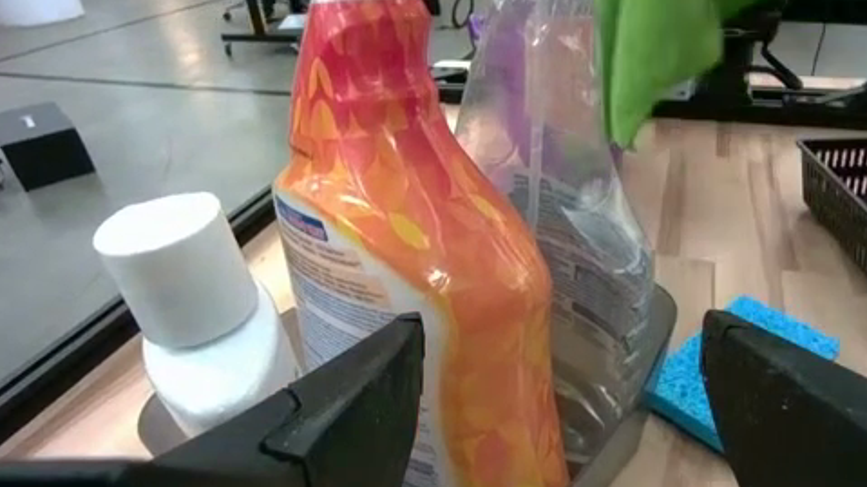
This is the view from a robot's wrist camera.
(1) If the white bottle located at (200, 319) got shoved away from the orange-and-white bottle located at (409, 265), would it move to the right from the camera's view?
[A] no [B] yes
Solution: A
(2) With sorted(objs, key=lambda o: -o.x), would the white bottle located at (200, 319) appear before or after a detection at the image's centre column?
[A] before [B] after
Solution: B
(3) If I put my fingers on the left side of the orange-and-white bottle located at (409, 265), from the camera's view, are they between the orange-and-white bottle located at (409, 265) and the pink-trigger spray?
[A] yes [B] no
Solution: B
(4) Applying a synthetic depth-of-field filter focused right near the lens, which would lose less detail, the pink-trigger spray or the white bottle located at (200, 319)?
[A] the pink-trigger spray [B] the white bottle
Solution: B
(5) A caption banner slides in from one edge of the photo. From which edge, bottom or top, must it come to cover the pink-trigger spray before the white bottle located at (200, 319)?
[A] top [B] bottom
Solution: A
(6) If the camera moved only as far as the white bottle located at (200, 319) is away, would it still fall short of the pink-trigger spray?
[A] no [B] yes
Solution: B
